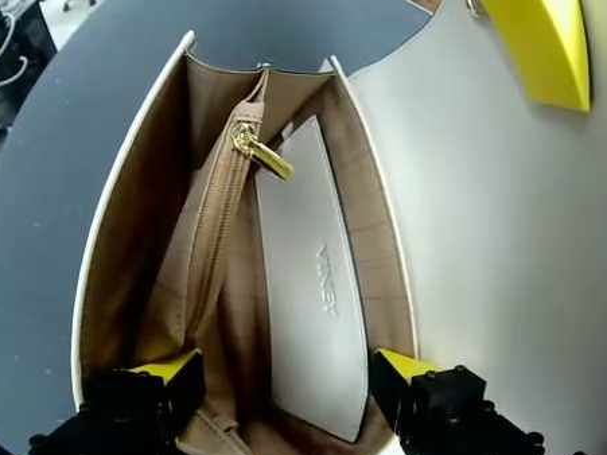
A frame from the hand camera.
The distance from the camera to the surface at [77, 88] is 187 mm.
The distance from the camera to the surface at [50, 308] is 140 mm.
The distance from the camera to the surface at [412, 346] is 103 mm.
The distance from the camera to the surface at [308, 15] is 298 mm.
